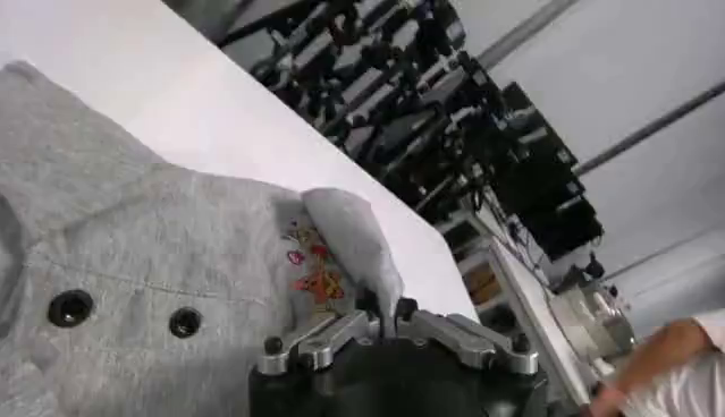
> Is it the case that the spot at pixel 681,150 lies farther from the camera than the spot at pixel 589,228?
Yep
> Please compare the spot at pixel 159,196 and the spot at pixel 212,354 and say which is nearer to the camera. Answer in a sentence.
For the spot at pixel 159,196 versus the spot at pixel 212,354, closer to the camera is the spot at pixel 212,354.
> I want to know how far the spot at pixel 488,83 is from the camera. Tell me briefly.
The spot at pixel 488,83 sits 121.7 centimeters from the camera.
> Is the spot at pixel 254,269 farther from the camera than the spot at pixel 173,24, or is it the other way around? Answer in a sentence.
Between the spot at pixel 254,269 and the spot at pixel 173,24, the one lying at greater depth is the spot at pixel 173,24.
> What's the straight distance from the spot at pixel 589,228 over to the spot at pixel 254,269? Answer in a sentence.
Between the spot at pixel 589,228 and the spot at pixel 254,269, the distance is 204.6 centimeters.
